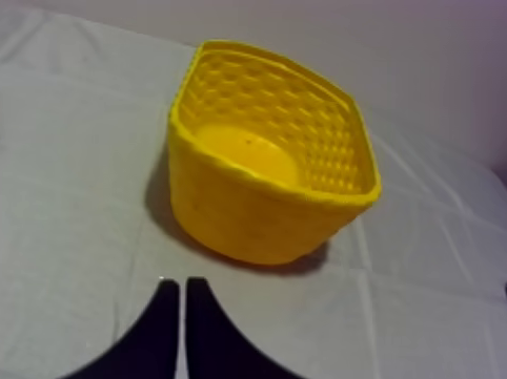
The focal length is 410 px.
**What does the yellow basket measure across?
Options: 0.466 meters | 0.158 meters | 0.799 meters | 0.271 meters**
0.158 meters

